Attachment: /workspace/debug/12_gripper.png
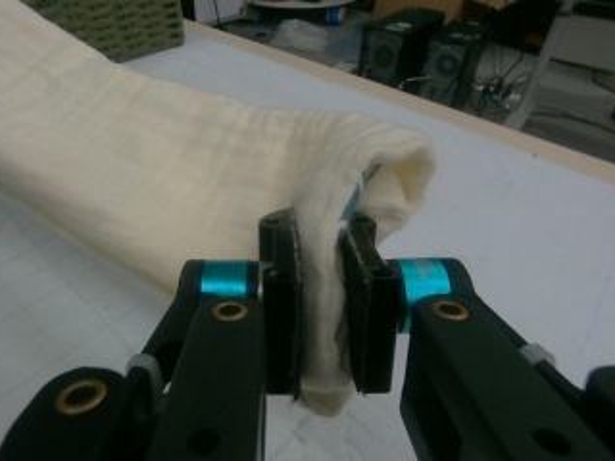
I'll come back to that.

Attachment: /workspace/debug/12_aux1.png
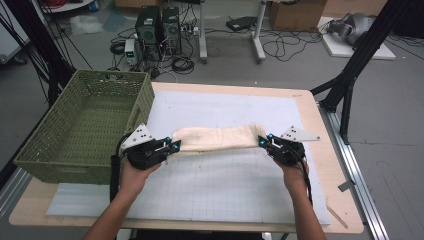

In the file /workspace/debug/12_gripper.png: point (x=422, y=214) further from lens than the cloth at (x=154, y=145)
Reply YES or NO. YES.
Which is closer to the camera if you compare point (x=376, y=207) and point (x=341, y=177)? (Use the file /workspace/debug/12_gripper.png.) Point (x=341, y=177).
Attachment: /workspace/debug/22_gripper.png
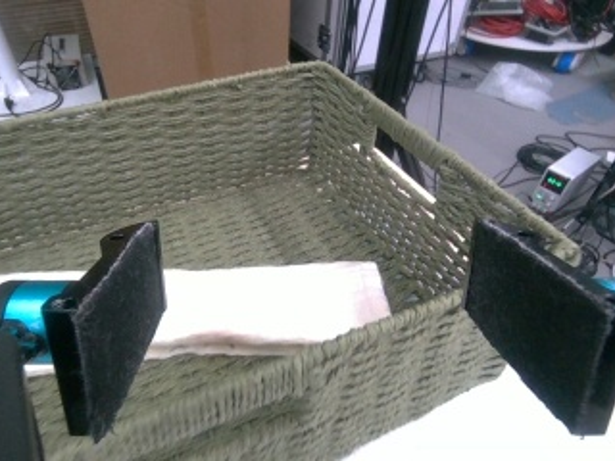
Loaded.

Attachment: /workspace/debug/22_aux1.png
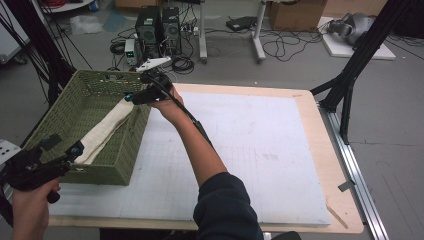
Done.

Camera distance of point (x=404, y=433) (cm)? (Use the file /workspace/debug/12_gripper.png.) 16.8 cm.
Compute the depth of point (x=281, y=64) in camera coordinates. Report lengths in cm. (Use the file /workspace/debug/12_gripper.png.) 45.5 cm.
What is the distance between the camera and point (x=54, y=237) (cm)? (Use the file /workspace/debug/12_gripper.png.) 23.1 cm.
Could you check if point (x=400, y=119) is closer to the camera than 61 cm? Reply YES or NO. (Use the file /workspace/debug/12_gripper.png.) YES.
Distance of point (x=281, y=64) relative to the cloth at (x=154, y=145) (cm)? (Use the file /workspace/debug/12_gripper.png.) 32.9 cm.
